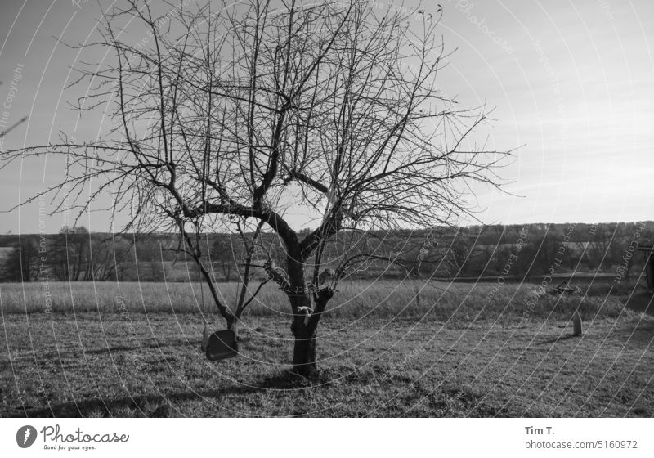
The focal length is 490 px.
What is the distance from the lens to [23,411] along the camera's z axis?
686cm

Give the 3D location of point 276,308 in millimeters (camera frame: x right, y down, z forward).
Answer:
(-1755, 2782, 17172)

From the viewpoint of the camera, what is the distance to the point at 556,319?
18.7 metres

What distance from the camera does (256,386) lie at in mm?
7617

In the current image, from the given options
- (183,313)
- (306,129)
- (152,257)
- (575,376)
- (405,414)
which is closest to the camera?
(306,129)

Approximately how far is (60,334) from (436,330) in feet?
35.7

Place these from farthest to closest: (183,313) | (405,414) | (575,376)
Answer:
1. (183,313)
2. (575,376)
3. (405,414)

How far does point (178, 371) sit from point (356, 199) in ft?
17.4

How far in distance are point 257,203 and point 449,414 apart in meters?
3.89

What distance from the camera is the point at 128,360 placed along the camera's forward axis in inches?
380

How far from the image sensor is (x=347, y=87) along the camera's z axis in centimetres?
490

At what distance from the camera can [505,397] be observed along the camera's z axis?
754cm

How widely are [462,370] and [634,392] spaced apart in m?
3.10

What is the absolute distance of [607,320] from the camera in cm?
1914

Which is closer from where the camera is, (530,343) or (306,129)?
(306,129)

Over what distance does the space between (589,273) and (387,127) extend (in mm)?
35037

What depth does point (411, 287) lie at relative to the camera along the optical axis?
64.7ft

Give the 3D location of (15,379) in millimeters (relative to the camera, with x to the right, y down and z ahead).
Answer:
(-5379, 2587, 8484)

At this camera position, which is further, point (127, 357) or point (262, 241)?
point (127, 357)

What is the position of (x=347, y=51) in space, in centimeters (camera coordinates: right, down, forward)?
(22, -188, 521)

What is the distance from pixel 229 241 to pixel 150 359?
4208 millimetres

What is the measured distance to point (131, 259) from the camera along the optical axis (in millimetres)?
12367

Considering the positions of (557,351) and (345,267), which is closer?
(345,267)
